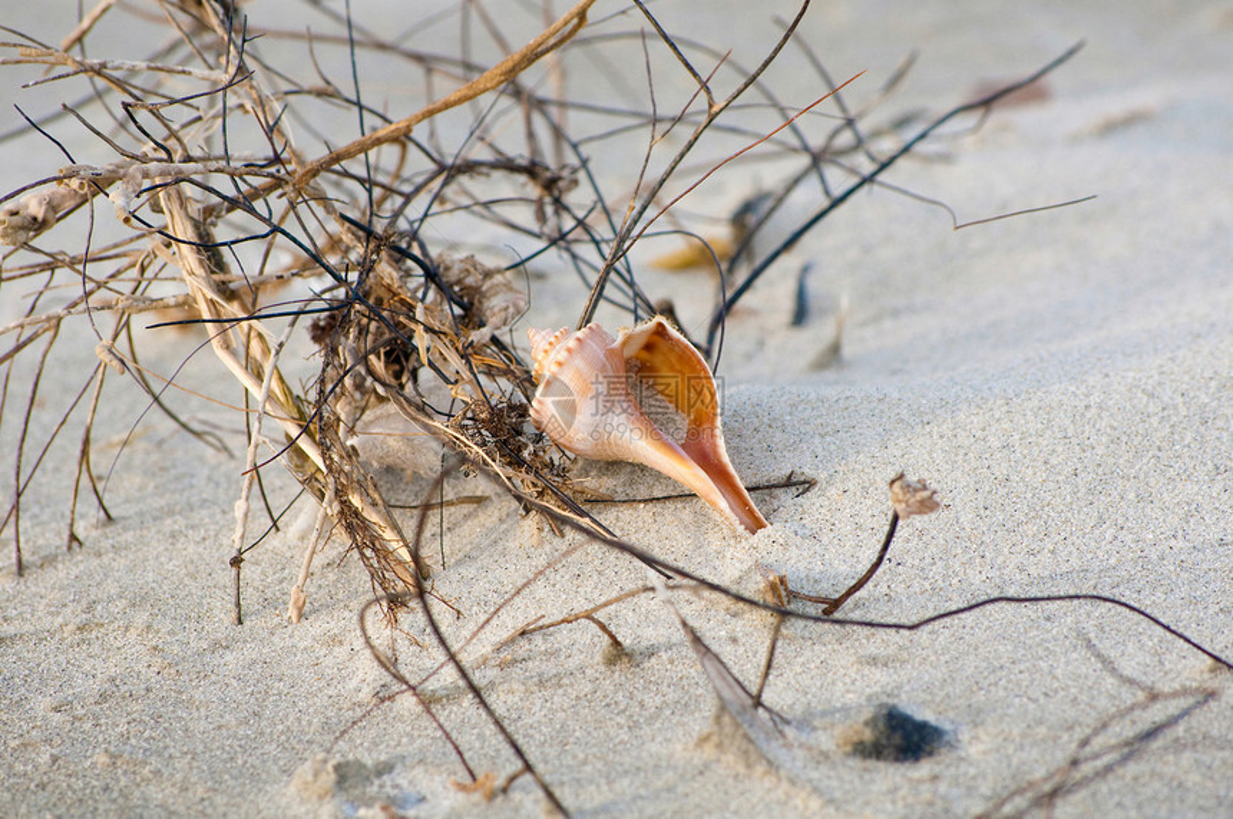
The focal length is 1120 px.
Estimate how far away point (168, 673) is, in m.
0.389
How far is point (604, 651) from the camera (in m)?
0.368
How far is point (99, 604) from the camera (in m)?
0.426
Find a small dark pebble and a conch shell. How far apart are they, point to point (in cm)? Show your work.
Small dark pebble: pixel (898, 737), depth: about 31.8 cm
Conch shell: pixel (624, 403), depth: about 40.5 cm
Difference in the image plane: about 12.3 cm
Depth difference = 40.5 - 31.8 = 8.7 cm
Straight-line distance = sqrt(difference in the image plane^2 + depth difference^2) = sqrt(12.3^2 + 8.7^2) = 15.1 cm
